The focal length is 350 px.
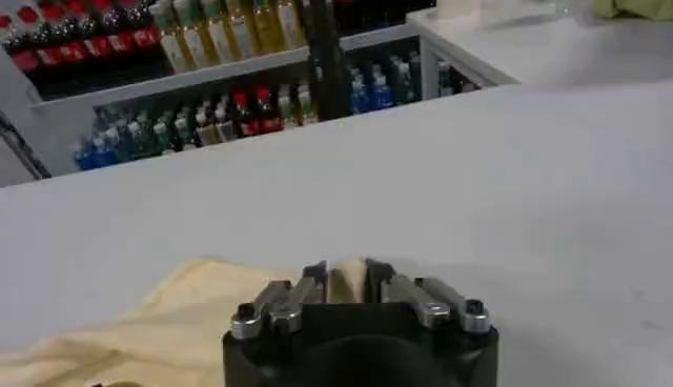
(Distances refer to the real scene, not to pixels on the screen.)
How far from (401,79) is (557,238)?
1.020 metres

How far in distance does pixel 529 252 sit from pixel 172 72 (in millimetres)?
1151

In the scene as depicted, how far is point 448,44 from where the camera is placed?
0.655 meters

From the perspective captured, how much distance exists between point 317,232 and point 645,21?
65.1cm

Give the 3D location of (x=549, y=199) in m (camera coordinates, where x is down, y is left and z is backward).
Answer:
(-0.001, -0.157, -0.260)

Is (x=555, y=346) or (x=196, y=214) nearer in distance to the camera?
(x=555, y=346)

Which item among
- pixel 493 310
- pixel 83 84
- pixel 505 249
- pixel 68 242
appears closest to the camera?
pixel 493 310

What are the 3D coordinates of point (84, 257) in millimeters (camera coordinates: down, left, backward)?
(49, 220, -296)

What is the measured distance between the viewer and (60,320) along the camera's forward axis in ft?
0.794

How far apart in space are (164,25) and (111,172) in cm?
80.2

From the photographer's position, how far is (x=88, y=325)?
0.233 metres

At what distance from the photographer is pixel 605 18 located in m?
0.597

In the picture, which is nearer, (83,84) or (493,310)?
(493,310)

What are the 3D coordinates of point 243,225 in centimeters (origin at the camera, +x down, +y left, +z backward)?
(2.1, 8.2, -29.5)

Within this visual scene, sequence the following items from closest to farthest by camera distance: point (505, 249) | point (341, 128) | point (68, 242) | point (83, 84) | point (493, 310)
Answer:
1. point (493, 310)
2. point (505, 249)
3. point (68, 242)
4. point (341, 128)
5. point (83, 84)

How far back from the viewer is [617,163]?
28.0 cm

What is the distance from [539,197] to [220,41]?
1055 millimetres

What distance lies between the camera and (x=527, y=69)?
0.471 meters

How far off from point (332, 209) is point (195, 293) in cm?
12.2

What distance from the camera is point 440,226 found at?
256mm

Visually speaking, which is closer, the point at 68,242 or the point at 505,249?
the point at 505,249

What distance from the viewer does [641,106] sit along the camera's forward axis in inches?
13.54

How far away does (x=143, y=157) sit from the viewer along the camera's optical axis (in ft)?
3.945
